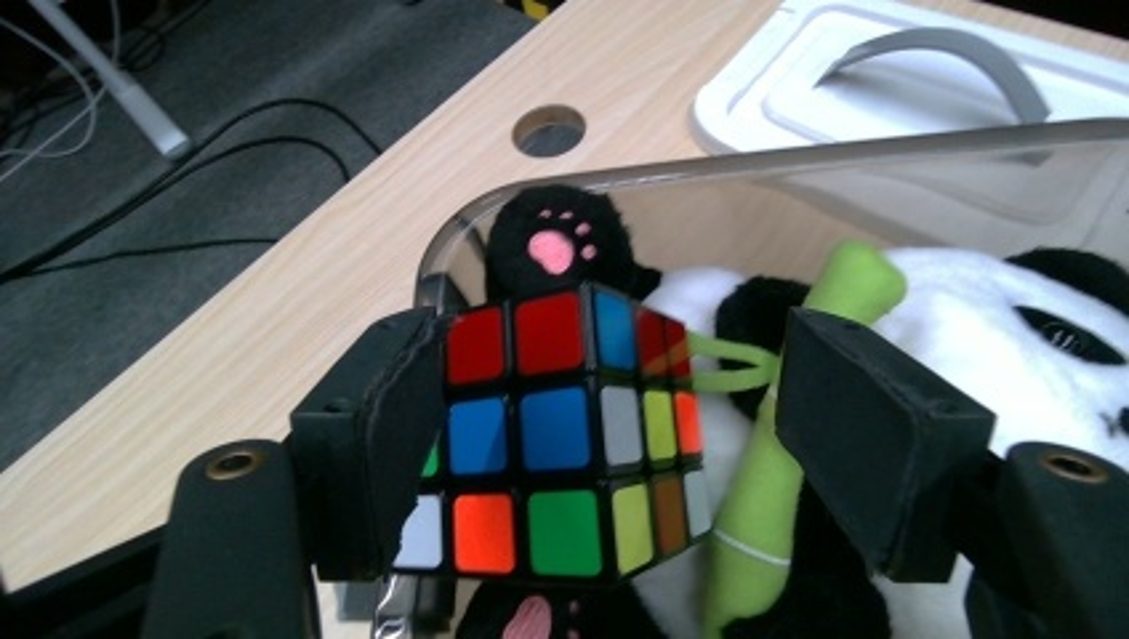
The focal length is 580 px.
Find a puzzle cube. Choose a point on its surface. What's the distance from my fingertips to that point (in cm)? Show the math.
Where the fingertips would meet: at (613, 358), depth: about 11.4 cm
Puzzle cube: at (560, 432), depth: about 11.2 cm
Ahead = object depth - fingertip depth = 11.2 - 11.4 = -0.2 cm
Right of the fingertips: about -1.0 cm
Down from the fingertips: about 1.4 cm
Distance = sqrt(ahead^2 + right^2 + down^2) = sqrt((-0.2)^2 + (-1.0)^2 + 1.4^2) = 1.7 cm
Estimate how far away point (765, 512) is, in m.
0.141
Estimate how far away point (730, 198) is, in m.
0.184
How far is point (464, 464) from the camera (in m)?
0.103
